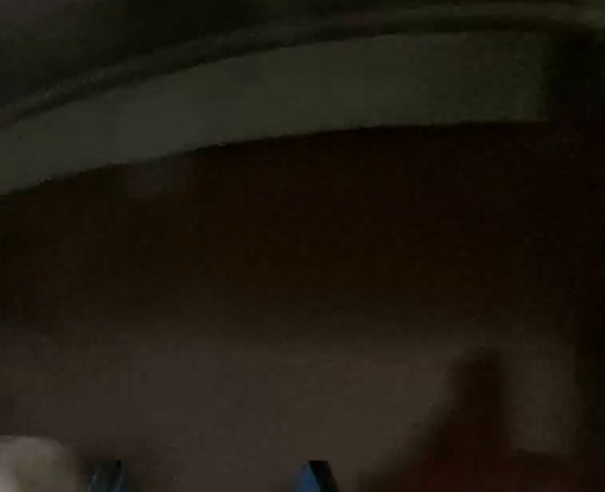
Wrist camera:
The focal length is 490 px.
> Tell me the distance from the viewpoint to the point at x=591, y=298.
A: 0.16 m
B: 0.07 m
A: 0.16 m
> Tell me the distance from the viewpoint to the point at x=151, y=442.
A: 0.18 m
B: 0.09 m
A: 0.18 m
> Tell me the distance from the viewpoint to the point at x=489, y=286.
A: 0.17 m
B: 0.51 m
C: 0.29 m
A: 0.17 m
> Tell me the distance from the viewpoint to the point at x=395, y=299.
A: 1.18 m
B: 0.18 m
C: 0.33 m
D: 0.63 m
B: 0.18 m
